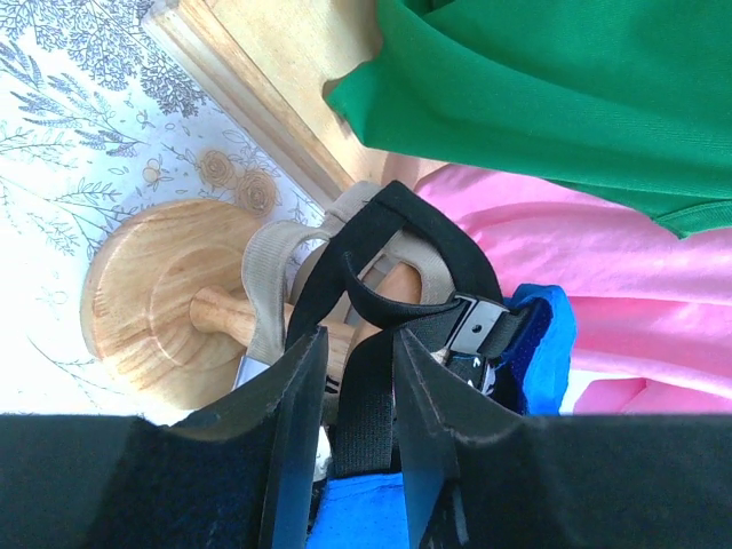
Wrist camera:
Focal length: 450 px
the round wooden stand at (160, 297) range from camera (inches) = 11.4
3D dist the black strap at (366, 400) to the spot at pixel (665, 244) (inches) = 13.1
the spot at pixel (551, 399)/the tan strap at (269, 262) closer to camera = tan strap at (269, 262)
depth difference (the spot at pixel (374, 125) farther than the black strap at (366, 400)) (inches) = 10.4
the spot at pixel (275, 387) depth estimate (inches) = 3.6
